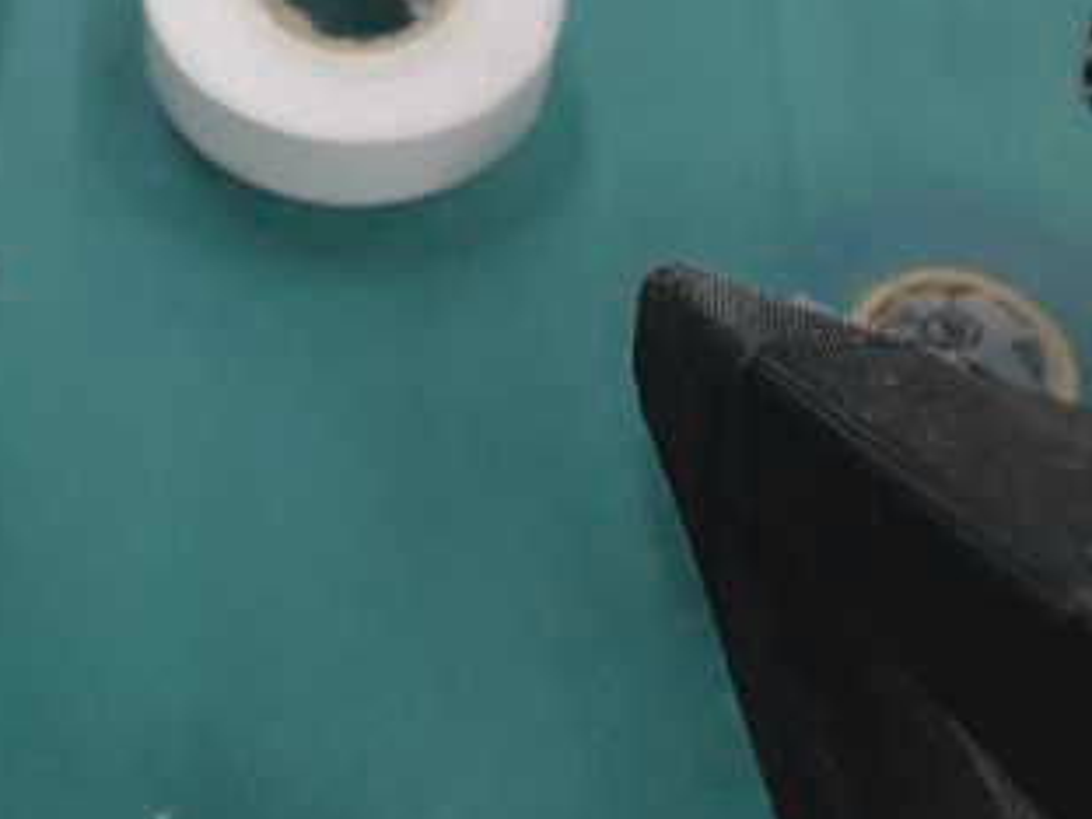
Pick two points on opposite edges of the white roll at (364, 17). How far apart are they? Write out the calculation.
Actual span: about 7.3 cm
Edge pixels: (148, 17), (561, 17)
Span in the image = 561 - 148 = 413 px
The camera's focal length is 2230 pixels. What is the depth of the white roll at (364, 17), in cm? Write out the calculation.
Distance = focal length * actual span / span in the image = 2230 * 7.3 / 413 = 39.4 cm
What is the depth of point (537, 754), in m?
0.337
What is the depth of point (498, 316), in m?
0.382
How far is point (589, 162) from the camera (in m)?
0.402
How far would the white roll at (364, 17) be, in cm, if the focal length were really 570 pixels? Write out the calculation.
Distance = focal length * actual span / span in the image = 570 * 7.3 / 413 = 10.1 cm
